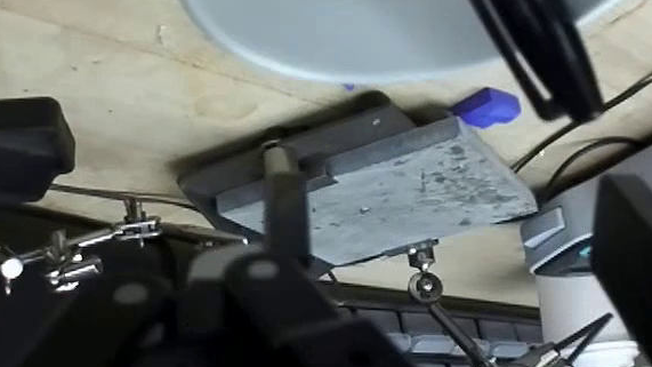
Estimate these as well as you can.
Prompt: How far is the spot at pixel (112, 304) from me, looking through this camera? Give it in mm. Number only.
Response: 112

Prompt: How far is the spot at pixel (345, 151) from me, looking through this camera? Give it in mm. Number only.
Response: 467

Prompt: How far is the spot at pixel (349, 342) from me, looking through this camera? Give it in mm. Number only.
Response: 100

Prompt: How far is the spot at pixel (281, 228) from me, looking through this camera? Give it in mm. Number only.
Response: 140

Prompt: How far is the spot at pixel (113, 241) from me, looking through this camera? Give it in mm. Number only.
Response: 542

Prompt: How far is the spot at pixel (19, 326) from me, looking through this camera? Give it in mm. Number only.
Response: 436

